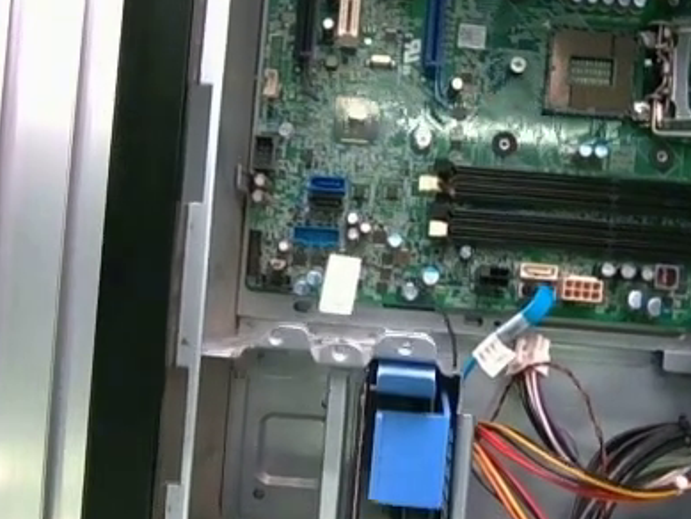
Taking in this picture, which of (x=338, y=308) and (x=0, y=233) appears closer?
(x=338, y=308)

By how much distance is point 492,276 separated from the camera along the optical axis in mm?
323

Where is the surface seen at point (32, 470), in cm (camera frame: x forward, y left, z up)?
(36.1, 16.3, -11.0)

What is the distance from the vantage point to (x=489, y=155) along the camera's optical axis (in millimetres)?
339

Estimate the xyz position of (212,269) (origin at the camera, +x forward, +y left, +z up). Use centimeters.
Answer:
(30.1, 5.7, -0.5)

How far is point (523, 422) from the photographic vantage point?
0.334 m

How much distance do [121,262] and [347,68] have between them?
19.4 cm

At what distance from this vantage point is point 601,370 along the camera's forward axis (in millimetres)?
337

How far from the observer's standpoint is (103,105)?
37.2 cm

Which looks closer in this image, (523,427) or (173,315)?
(173,315)

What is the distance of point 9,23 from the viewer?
37.7cm

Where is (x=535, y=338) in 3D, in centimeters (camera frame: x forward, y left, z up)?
(33.2, -9.1, -3.8)

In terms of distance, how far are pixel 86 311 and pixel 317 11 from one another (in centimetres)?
19.0

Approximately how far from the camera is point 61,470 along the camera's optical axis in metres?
0.360

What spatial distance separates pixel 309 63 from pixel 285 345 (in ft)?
0.608

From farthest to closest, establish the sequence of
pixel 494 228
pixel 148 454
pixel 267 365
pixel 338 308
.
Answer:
pixel 267 365, pixel 494 228, pixel 338 308, pixel 148 454

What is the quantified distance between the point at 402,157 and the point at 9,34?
21.6 centimetres

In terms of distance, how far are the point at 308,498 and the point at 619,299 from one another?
0.180 meters

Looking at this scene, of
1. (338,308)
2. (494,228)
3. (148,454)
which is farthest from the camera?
(494,228)

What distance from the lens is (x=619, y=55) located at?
337mm

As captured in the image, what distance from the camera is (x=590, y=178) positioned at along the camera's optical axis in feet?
1.078

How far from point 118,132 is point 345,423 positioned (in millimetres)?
100

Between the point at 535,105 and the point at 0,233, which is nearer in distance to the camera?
the point at 535,105
